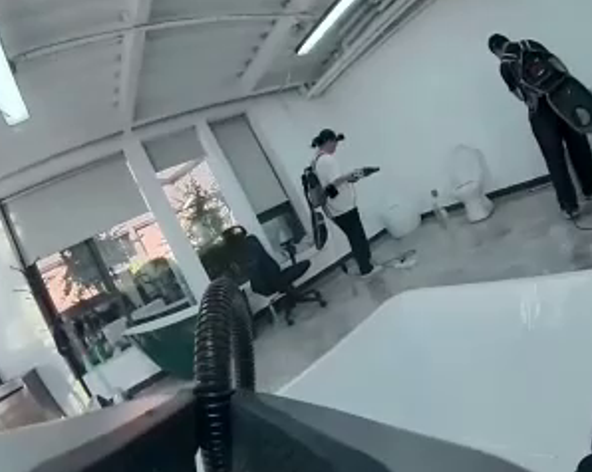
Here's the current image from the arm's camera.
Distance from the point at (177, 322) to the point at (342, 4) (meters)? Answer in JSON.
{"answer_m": 3.4}
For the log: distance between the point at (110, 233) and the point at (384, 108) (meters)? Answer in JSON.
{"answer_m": 4.0}
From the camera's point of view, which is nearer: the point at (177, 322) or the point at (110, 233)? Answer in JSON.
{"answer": "point at (177, 322)"}
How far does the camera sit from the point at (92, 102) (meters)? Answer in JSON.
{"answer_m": 2.4}
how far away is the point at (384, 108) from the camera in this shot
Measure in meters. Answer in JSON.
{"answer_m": 4.2}
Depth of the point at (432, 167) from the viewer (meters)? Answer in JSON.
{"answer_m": 4.1}
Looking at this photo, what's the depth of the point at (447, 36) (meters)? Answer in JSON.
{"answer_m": 3.1}
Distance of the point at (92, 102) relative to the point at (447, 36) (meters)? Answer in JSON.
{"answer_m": 4.0}
